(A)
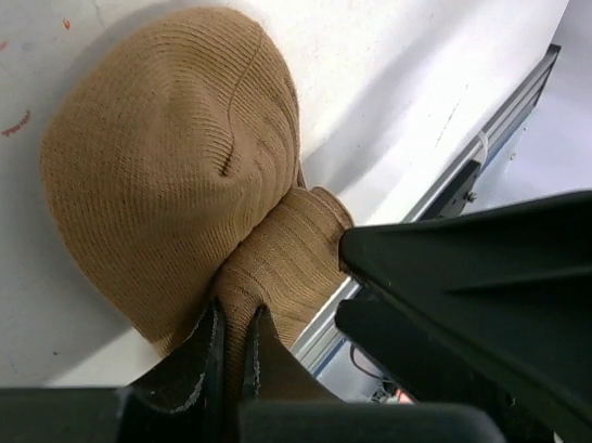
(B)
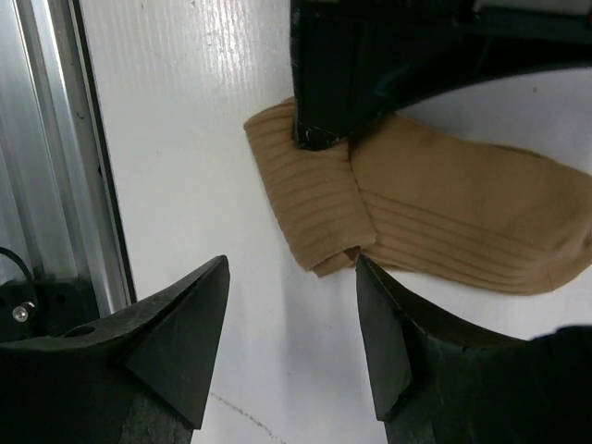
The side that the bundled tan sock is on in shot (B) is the right.
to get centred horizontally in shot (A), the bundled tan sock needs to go right.
